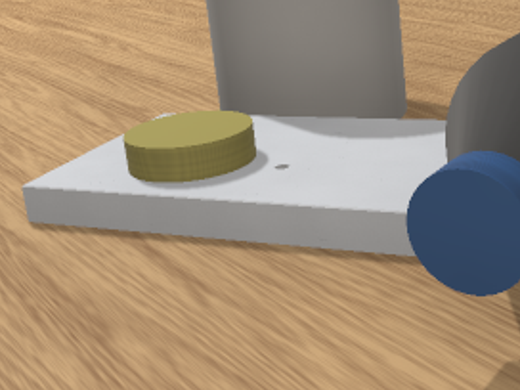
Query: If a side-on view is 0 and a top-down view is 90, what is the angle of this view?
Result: 19°
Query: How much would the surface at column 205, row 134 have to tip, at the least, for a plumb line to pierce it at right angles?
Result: 2°
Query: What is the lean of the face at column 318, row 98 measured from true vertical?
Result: 0°
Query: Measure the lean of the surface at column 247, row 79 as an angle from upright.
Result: 0°
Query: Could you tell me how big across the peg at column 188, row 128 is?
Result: 1.8 in
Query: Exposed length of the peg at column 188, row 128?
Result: 0.5 in
